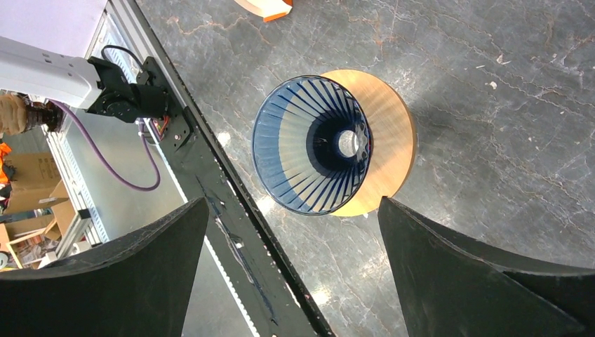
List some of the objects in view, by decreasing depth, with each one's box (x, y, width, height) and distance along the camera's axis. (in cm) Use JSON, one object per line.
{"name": "cardboard box", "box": [4, 152, 63, 62], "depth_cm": 249.4}
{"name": "cardboard box", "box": [50, 180, 26, 55], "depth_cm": 126.0}
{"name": "blue ribbed plastic cup", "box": [252, 76, 121, 139], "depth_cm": 26.4}
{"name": "round wooden coaster", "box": [321, 70, 96, 146], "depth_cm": 22.4}

